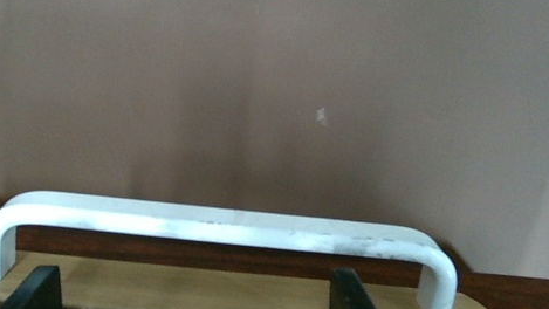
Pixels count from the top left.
What's the depth of the handle seen at (221, 231) in this frame?
approx. 0.162 metres
Gripper-to-handle seen at (221, 231) alignment offset, please.
0.009 metres to the right, 0.022 metres up
